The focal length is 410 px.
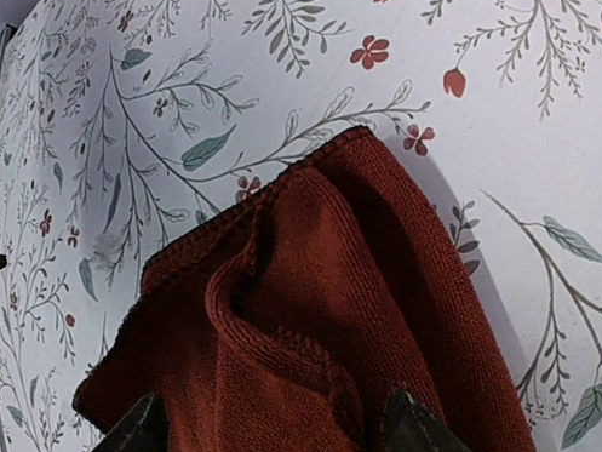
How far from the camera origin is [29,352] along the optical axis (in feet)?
0.814

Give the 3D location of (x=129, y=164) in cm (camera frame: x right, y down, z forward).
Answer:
(-9.9, -3.5, 22.3)

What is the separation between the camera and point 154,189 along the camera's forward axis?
0.208m

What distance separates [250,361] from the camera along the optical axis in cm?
12.4

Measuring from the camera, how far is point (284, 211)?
0.462 feet

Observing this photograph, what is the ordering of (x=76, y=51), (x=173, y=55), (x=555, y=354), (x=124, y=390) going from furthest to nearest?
(x=76, y=51) > (x=173, y=55) > (x=124, y=390) > (x=555, y=354)

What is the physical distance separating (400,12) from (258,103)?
76 millimetres

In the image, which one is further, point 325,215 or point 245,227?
point 245,227

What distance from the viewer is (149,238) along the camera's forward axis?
20.2 centimetres

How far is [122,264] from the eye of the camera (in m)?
0.209

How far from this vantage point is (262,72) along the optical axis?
187mm

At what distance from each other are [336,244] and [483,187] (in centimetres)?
5.5

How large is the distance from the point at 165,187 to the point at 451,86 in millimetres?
144

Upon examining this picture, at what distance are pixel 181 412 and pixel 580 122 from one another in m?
0.187

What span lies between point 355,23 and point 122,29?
0.629 ft

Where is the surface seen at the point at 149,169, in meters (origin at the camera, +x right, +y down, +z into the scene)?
(-0.082, -0.031, 0.213)

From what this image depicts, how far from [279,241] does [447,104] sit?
0.259ft

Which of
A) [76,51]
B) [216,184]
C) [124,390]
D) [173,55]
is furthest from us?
[76,51]

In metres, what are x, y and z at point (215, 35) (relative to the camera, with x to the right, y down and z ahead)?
(-0.047, -0.105, 0.208)

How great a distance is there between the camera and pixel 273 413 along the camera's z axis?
0.421ft

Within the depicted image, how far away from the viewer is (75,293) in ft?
0.748

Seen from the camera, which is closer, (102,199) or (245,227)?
(245,227)
